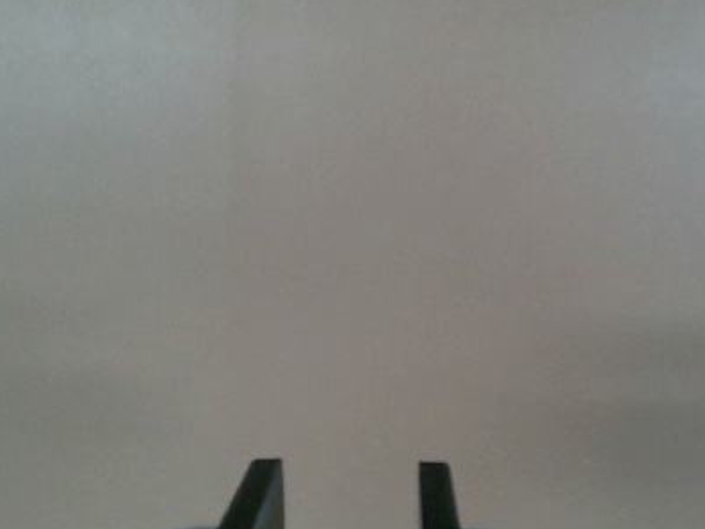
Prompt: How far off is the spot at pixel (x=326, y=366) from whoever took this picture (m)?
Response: The camera is 0.512 meters from the spot at pixel (x=326, y=366).

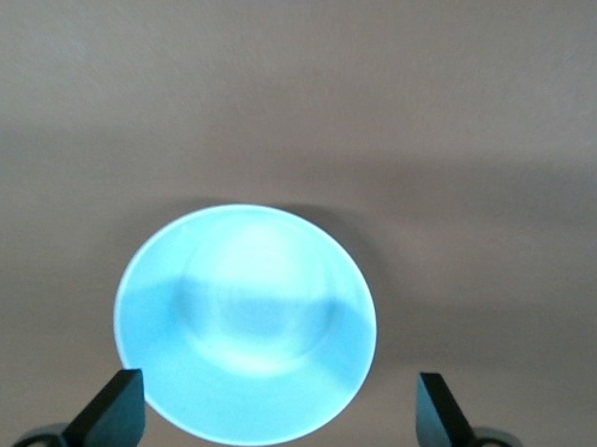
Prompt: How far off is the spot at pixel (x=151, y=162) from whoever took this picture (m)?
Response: The camera is 0.242 meters from the spot at pixel (x=151, y=162).

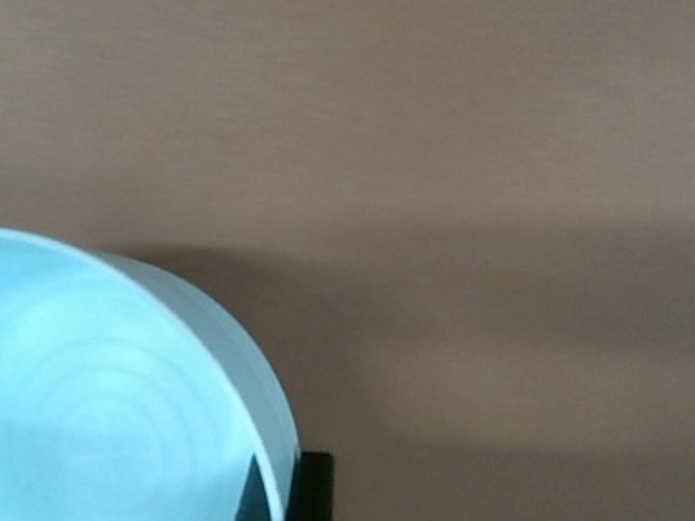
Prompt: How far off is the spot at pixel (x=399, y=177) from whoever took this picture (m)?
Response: The camera is 0.183 meters from the spot at pixel (x=399, y=177).

